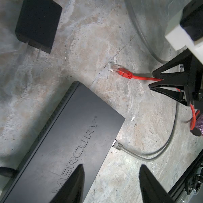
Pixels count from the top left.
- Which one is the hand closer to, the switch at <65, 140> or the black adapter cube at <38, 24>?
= switch
